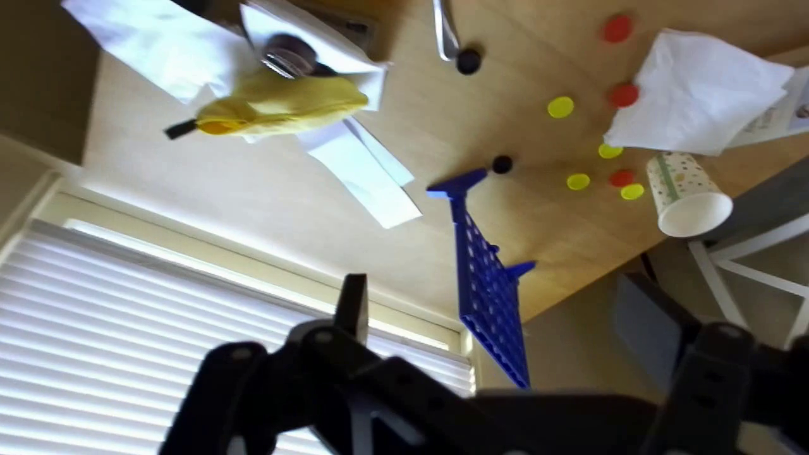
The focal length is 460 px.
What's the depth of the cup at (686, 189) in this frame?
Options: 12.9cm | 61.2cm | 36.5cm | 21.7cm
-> 61.2cm
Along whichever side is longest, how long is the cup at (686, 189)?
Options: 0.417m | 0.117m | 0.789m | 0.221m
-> 0.117m
